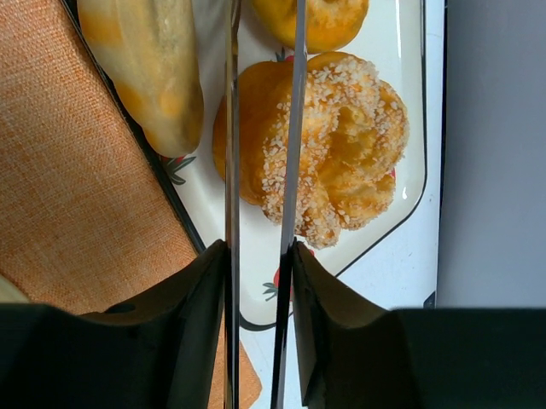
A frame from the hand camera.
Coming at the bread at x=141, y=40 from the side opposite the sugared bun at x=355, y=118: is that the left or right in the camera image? left
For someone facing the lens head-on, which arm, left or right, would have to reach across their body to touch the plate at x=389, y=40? right
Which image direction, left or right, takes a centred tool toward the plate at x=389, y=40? right
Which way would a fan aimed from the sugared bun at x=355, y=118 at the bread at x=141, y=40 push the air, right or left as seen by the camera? left
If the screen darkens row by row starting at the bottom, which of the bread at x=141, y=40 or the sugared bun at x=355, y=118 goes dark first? the sugared bun
